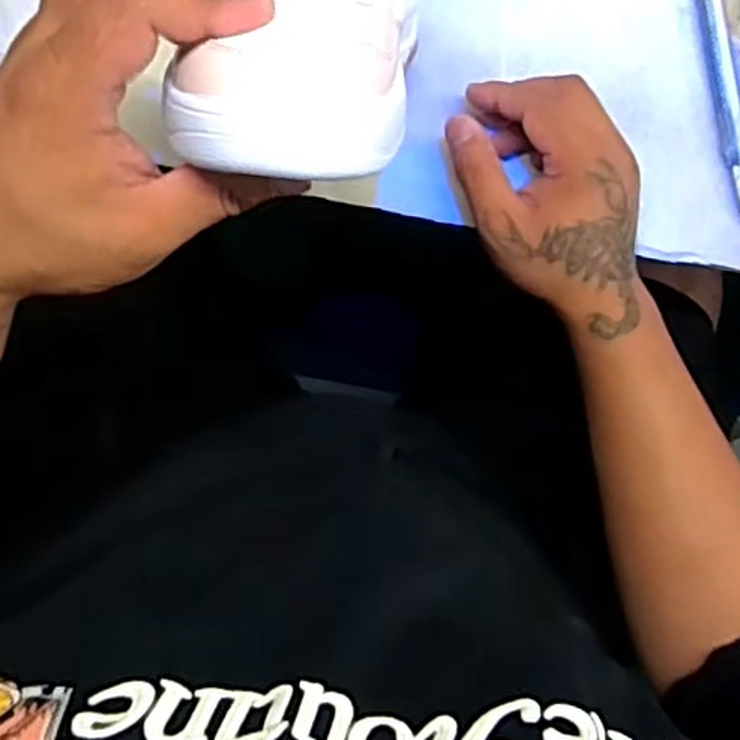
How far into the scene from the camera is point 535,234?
1.475 feet

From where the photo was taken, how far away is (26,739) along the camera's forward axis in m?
0.277

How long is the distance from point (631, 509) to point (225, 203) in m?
0.273

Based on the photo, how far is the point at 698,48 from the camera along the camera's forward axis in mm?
498

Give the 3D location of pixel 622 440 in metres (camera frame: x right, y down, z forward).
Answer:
(0.138, 0.037, 0.467)

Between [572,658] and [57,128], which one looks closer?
[57,128]

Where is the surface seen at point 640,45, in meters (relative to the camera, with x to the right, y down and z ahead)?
(0.164, -0.197, 0.502)

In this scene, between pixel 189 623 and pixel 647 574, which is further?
pixel 647 574

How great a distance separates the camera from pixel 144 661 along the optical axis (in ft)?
1.019

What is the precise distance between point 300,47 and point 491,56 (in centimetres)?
23.2

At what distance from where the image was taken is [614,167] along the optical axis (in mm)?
438

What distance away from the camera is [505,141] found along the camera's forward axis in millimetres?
501

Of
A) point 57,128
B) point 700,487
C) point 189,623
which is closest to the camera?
point 57,128

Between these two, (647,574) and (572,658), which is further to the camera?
(647,574)

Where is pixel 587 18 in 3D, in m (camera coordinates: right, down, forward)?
(0.132, -0.212, 0.501)

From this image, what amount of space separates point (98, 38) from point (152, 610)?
7.87 inches

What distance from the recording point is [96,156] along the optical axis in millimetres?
304

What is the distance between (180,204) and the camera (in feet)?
1.070

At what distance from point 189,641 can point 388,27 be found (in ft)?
0.765

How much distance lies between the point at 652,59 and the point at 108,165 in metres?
0.344

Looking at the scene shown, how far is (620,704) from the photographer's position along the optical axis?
0.330 metres

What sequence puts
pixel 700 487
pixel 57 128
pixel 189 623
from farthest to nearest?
pixel 700 487 → pixel 189 623 → pixel 57 128

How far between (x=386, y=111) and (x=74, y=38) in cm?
10.5
